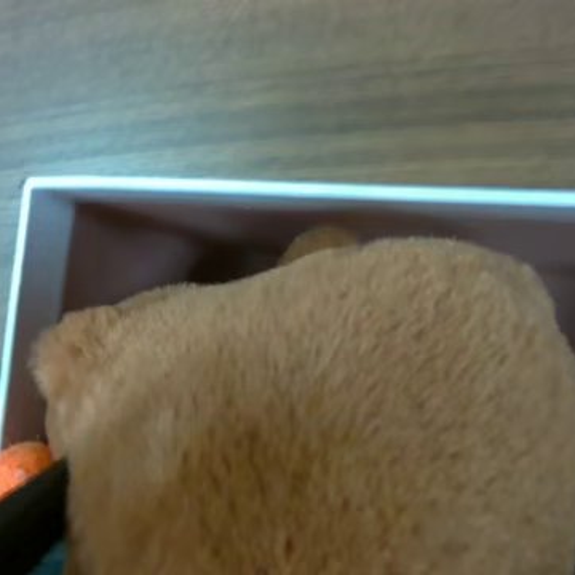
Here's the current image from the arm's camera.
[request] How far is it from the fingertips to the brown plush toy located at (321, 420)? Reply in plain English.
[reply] Close to 3.5 centimeters.
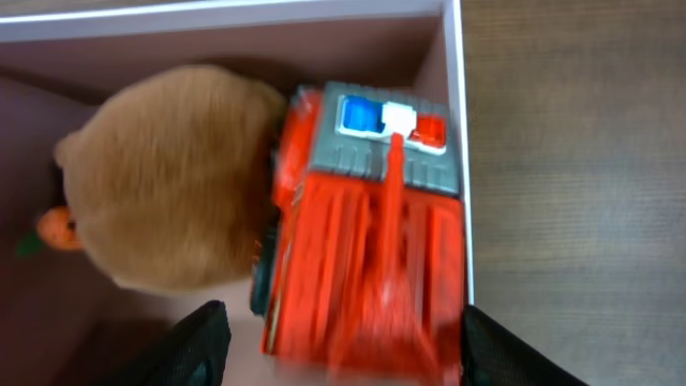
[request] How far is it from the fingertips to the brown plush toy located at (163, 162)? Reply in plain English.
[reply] Close to 8.2 centimeters.
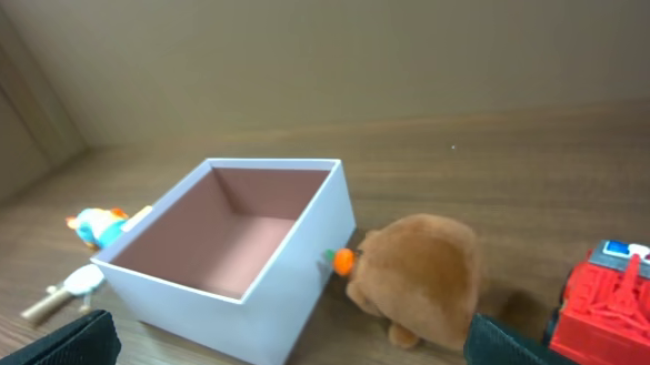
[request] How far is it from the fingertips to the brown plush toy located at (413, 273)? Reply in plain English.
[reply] Close to 17.5 centimeters.
